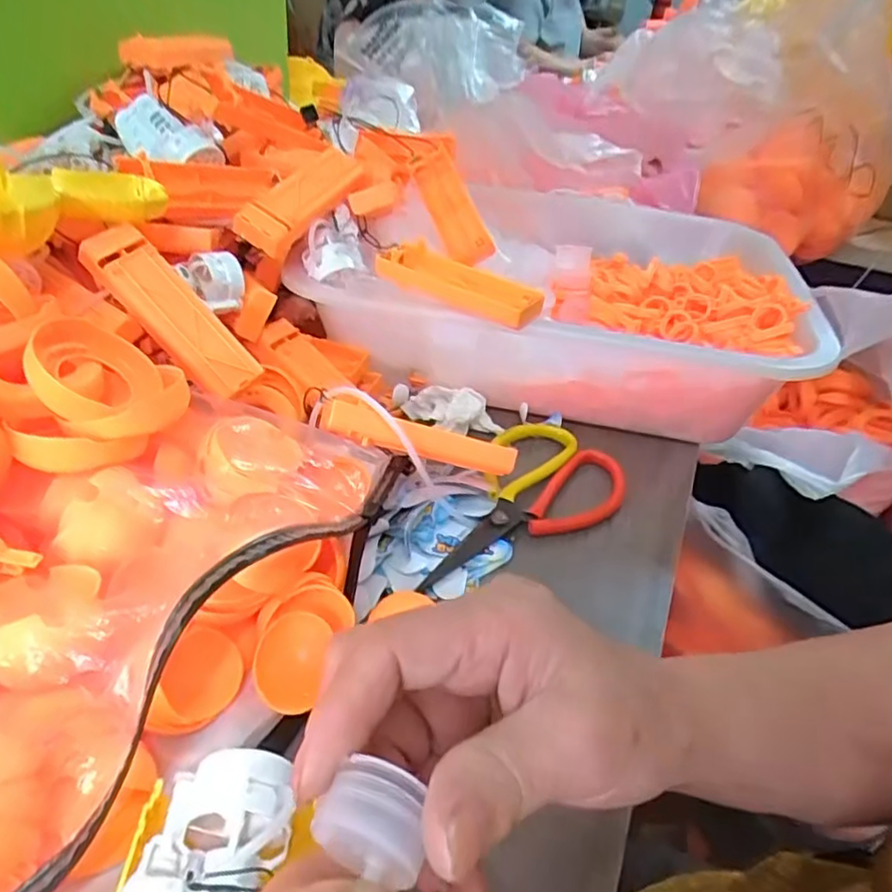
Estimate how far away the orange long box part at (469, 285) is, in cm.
40.5
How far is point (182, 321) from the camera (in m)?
0.337
